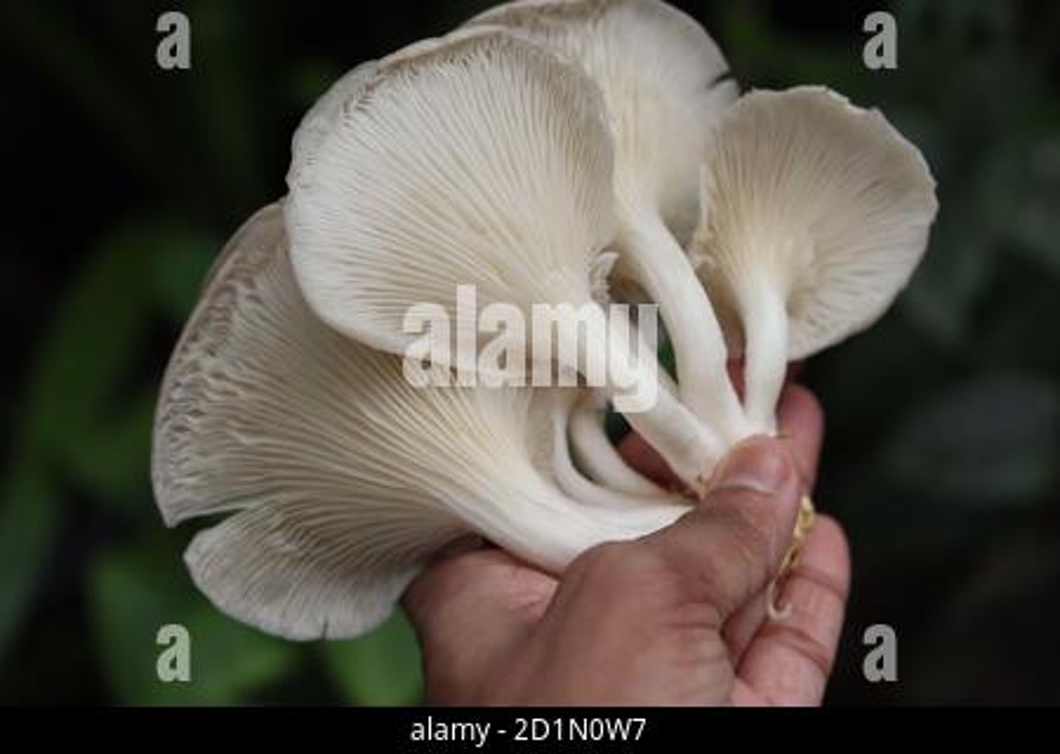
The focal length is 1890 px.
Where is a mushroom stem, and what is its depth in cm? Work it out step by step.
Position in the image: (686, 323)
Opposite edges: (634, 210), (733, 444)
Size in pixels = √((733 − 634)² + (444 − 210)²) = 254 px
Physical size ≈ 6.5 cm
Depth = focal length × physical size / size in pixels = 1890 × 6.5 / 254 = 48.4 cm
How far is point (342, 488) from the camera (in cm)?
47.7
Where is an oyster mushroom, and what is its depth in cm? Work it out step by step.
Position in the image: (340, 460)
Opposite edges: (166, 385), (637, 536)
Size in pixels = √((637 − 166)² + (536 − 385)²) = 495 px
Physical size ≈ 12.3 cm
Depth = focal length × physical size / size in pixels = 1890 × 12.3 / 495 = 47.0 cm
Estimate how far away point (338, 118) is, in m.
0.436
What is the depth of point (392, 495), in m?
0.477
